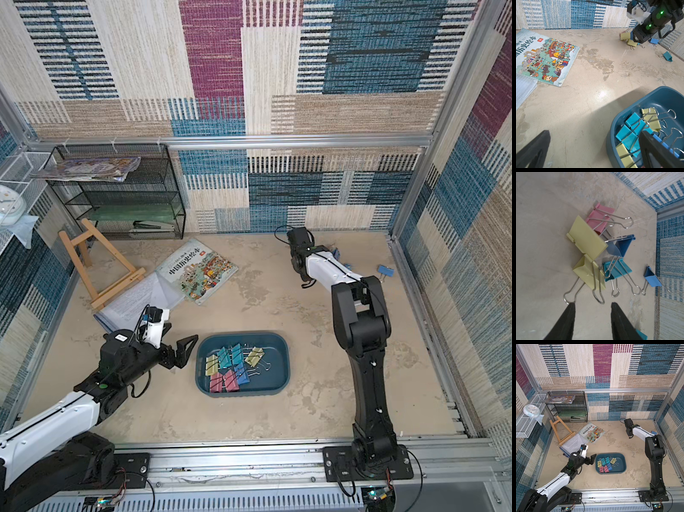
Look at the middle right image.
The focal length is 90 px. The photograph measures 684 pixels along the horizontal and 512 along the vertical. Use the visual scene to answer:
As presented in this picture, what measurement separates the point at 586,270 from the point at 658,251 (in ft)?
1.13

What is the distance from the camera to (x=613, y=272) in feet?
0.55

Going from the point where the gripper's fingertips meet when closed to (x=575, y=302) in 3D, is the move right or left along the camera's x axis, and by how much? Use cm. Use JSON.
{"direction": "left", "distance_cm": 3.1}

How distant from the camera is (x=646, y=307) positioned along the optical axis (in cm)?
27.3

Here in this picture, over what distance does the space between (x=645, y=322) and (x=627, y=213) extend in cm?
27.1

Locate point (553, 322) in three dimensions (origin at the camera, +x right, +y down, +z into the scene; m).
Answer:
(-0.063, 0.083, 0.122)

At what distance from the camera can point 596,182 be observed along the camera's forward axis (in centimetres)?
17.0

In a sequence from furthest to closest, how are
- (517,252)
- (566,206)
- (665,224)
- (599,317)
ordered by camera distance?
(665,224)
(599,317)
(566,206)
(517,252)

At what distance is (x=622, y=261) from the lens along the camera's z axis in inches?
7.92

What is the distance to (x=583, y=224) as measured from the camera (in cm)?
11.6

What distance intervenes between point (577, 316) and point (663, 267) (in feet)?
1.11

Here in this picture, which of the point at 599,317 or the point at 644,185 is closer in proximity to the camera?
the point at 599,317

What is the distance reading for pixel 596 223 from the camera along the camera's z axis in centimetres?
14.6

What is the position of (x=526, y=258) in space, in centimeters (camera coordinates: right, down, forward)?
(-8.6, 0.3, 10.4)

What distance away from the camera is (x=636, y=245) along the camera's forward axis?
0.25 meters

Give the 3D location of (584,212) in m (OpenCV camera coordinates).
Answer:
(-0.026, -0.066, 0.154)

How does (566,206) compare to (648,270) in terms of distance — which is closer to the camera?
(566,206)

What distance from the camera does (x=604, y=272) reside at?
0.551 feet

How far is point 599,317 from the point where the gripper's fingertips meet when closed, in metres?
0.09

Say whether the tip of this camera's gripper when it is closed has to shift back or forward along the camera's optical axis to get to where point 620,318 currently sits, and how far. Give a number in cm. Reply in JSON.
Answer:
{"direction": "back", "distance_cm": 2.3}

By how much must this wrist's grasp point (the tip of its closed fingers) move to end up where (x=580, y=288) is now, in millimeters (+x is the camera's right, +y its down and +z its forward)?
(-25, -2, 52)

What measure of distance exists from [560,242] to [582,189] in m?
0.09

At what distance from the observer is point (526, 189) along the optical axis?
105mm

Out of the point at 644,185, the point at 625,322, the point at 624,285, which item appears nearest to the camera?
the point at 625,322

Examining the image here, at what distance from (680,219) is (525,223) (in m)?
0.43

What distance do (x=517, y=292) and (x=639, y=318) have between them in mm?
268

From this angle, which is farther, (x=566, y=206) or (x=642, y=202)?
(x=642, y=202)
